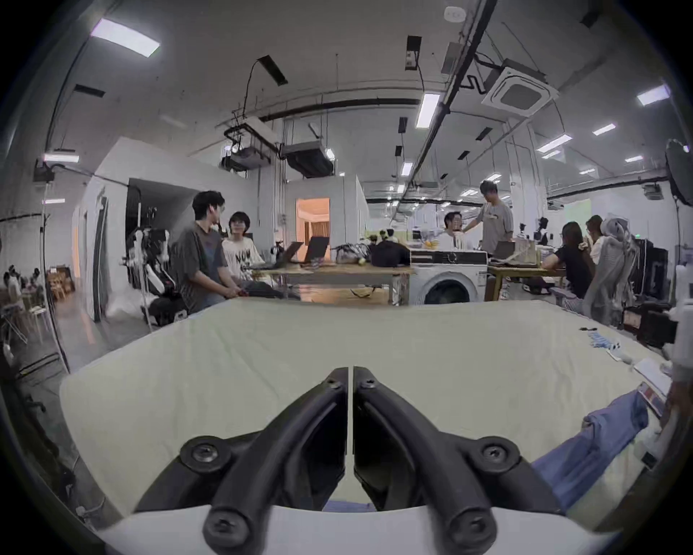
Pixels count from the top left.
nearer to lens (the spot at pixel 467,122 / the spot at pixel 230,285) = The spot at pixel 230,285
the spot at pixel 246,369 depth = 0.4 metres
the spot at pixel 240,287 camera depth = 1.4 metres
